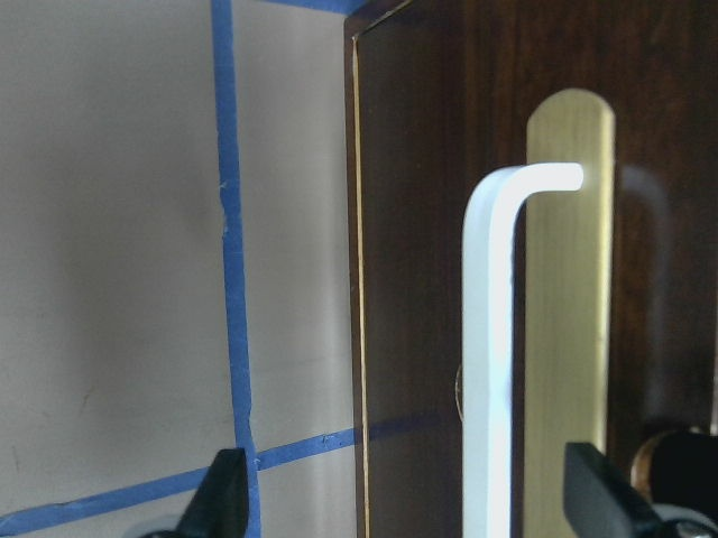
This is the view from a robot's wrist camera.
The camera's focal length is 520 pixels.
Prompt: How far does the white bent bar sit to either side of the jaws?
1. right by 22 mm
2. left by 22 mm
Response: 1.

Prompt: Estimate the camera's range to the white bent bar.
1. 290 mm
2. 1379 mm
3. 632 mm
4. 133 mm
Response: 4.

Prompt: need the TCP aimed at the white bent bar, camera frame up or down?
1. down
2. up
Response: 2.

